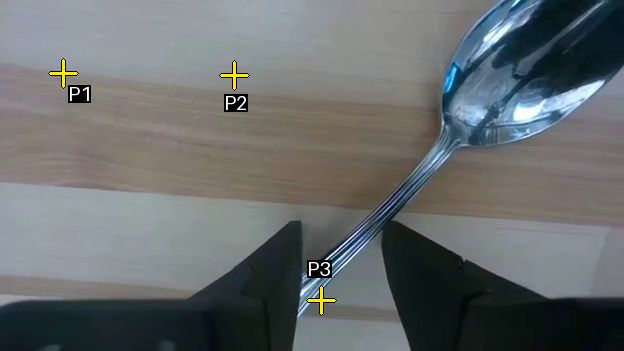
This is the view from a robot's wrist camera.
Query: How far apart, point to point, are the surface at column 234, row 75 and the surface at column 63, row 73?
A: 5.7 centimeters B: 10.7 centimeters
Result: A
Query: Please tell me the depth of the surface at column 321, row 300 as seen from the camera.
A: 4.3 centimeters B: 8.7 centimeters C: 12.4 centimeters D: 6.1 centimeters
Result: C
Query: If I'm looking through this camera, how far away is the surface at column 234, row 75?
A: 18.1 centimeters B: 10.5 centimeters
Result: B
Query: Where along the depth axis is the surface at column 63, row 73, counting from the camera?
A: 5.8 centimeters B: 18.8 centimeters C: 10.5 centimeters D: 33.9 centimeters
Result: C
